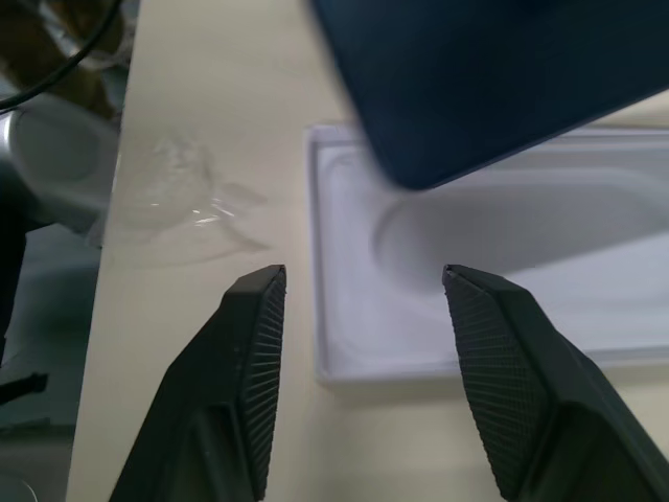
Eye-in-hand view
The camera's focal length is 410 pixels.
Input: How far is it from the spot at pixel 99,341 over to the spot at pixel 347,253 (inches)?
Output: 3.6in
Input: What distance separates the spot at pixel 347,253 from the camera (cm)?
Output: 15.1cm
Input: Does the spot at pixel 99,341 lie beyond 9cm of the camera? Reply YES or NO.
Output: YES
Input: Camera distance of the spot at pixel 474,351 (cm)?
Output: 8.5cm
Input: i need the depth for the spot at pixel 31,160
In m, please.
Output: 0.300m
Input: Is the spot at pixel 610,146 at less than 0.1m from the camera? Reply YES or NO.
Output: NO
